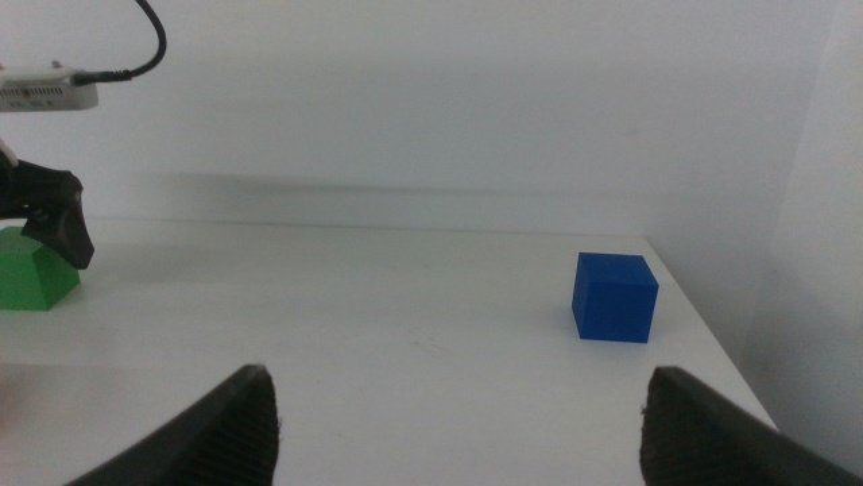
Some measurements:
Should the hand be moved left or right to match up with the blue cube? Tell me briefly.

For the blue cube, it's right.

